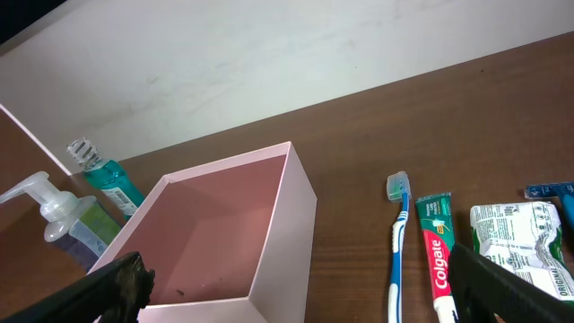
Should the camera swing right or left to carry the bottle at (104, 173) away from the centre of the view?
right

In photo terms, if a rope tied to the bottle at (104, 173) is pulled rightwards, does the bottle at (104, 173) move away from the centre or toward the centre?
toward the centre

